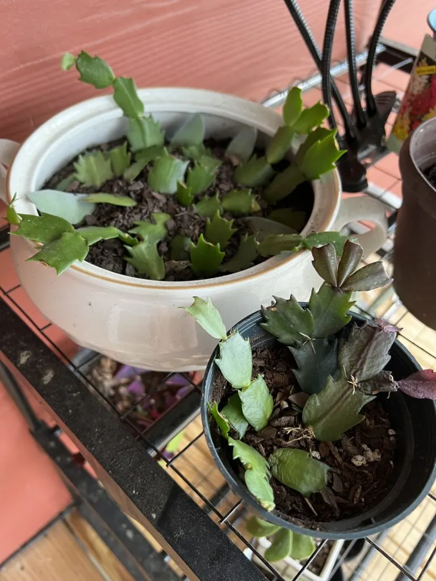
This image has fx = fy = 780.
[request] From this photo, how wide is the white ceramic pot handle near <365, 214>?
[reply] 3.6 cm
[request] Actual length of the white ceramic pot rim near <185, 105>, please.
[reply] 20.6 cm
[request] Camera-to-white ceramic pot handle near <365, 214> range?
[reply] 46.8 cm
